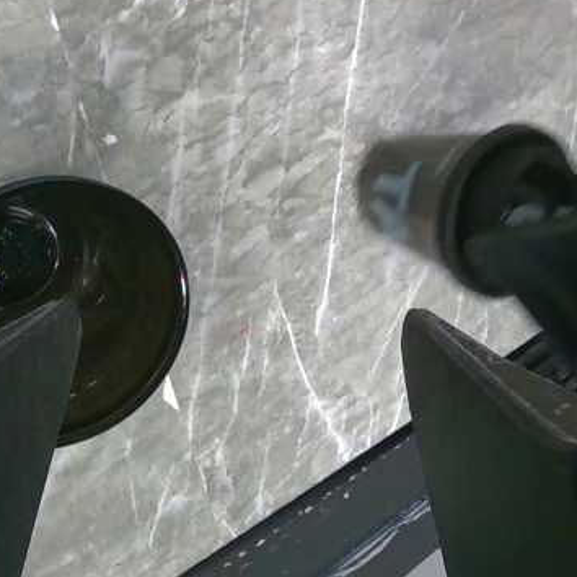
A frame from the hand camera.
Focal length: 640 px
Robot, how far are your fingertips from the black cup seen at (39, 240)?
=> 0.162 meters
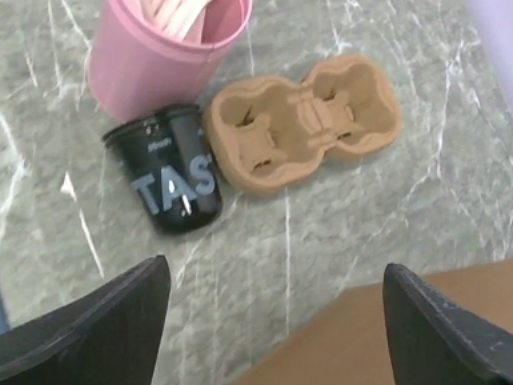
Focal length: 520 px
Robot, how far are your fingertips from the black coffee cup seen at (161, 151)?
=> 0.297 meters
